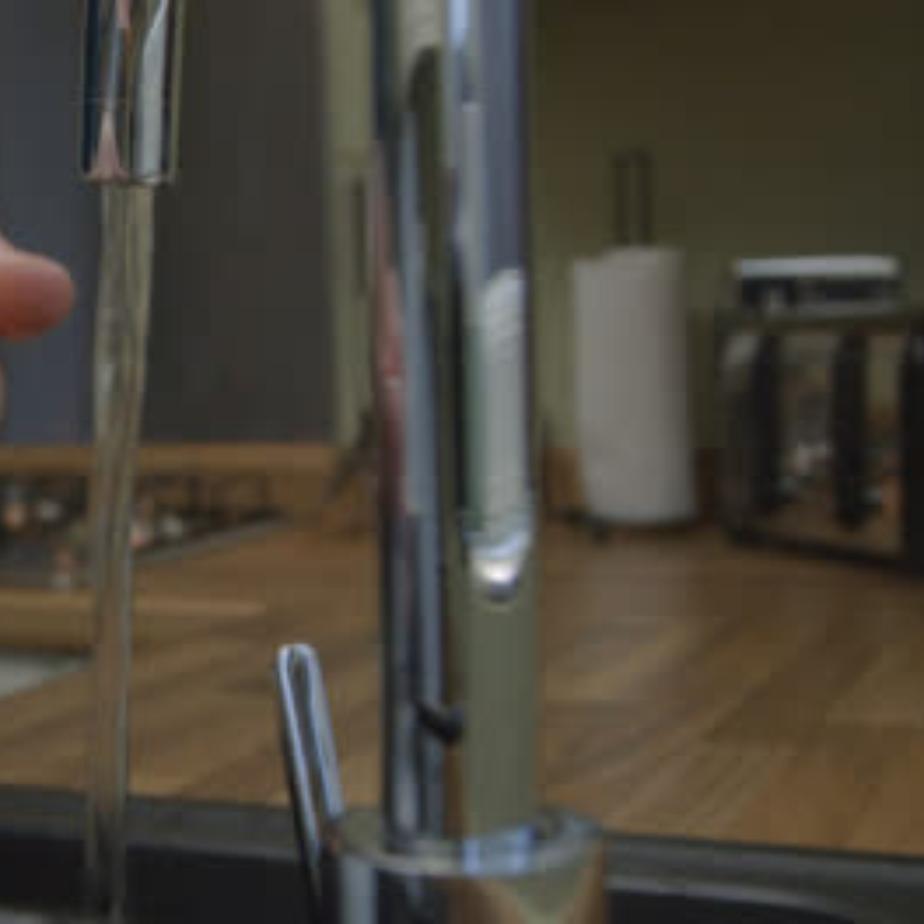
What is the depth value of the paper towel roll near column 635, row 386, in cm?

roughly 210 centimetres

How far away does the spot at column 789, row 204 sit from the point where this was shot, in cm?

roughly 222 centimetres

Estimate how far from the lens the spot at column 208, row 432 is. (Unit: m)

roughly 2.47 metres

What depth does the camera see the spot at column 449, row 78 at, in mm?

roughly 612 millimetres

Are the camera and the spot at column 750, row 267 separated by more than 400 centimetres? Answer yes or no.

no

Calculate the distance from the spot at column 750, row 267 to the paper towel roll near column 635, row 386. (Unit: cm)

roughly 22 centimetres

